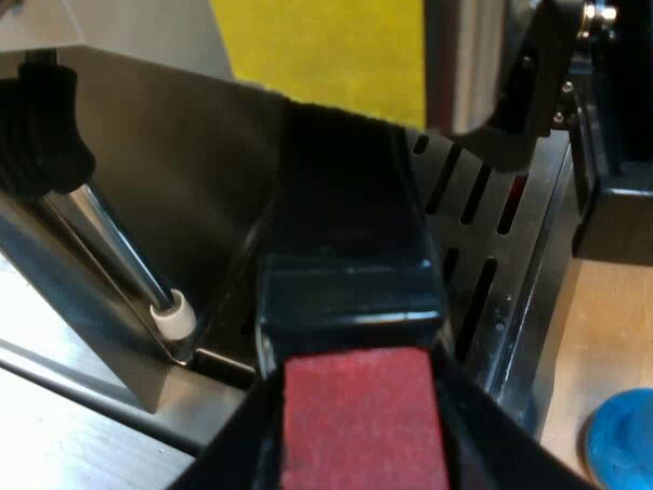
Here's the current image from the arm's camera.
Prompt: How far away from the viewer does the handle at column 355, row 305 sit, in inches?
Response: Approximately 3.4 inches.

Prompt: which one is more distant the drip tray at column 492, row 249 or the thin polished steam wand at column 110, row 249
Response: I think the drip tray.

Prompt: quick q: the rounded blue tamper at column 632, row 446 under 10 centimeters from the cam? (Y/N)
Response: N

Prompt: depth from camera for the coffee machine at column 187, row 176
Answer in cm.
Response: Close to 22.8 centimeters.

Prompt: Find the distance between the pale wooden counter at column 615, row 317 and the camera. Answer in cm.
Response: Around 30.7 centimeters.

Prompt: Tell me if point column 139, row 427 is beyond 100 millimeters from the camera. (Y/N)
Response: Y

